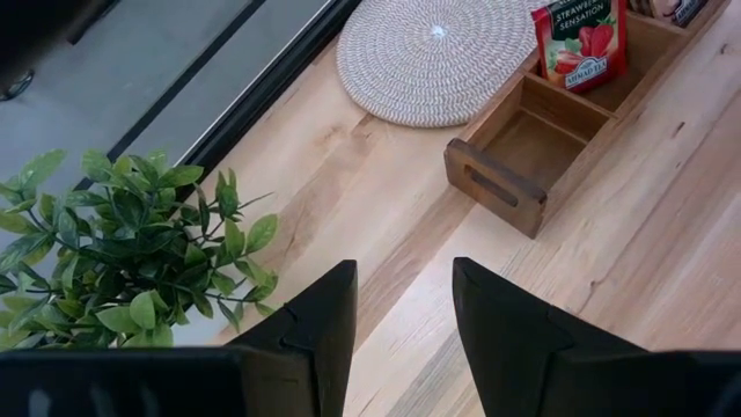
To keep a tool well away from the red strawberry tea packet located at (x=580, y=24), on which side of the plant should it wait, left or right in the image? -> left
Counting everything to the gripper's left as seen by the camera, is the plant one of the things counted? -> yes
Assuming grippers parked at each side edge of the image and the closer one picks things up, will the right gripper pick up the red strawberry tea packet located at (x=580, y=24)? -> yes
